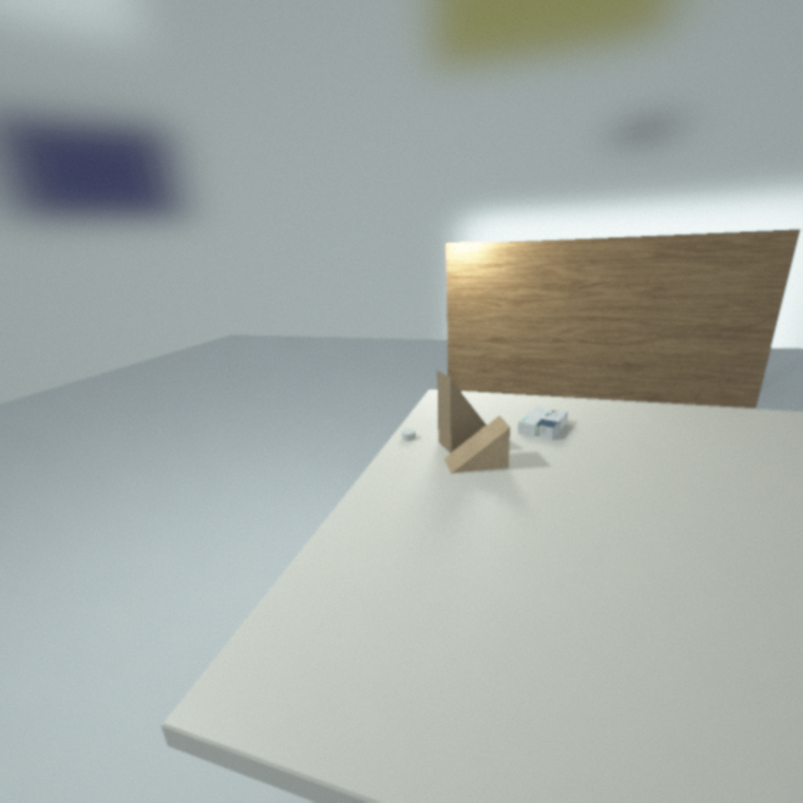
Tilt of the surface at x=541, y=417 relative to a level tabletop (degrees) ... 1
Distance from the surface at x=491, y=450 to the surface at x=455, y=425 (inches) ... 4
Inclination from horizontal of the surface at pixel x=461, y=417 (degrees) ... 90
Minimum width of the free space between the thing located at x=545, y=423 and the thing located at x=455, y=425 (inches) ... 2
